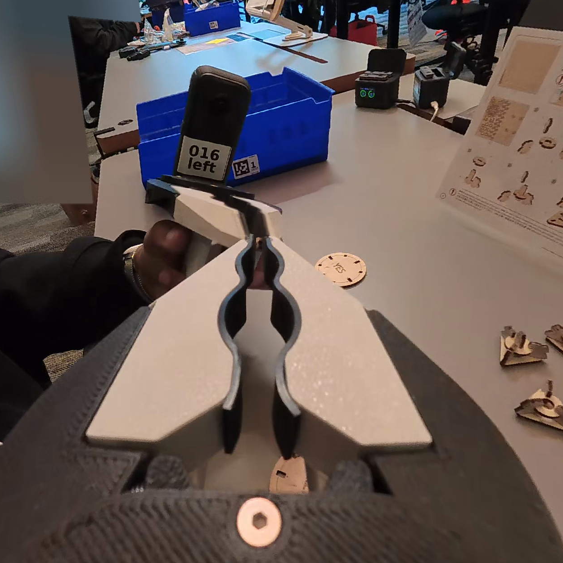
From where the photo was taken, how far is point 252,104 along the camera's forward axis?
2.158ft

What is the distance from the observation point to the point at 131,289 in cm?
32.5

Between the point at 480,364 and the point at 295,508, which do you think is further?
the point at 480,364

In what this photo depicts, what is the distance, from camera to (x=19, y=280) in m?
0.337

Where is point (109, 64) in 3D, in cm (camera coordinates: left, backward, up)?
(70.8, -142.6, 89.6)

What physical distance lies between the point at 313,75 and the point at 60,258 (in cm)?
76.1

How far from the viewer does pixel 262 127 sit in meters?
0.497

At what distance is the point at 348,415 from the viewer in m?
0.070

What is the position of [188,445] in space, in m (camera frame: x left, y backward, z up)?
(0.017, -0.067, -0.030)

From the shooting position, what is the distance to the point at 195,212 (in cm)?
18.4

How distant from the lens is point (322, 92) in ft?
1.727

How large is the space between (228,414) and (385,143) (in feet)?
1.995

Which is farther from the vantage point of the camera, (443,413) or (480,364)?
(480,364)

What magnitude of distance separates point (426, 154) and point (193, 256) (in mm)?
462

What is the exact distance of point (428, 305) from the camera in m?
0.335

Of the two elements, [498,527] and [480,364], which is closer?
[498,527]

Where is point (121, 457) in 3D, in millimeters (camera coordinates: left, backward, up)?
(27, -61, -30)

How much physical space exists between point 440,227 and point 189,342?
0.394 meters

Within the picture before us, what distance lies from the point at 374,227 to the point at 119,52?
1.639 metres

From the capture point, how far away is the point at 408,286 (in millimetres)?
356

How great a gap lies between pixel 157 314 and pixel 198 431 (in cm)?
3.5
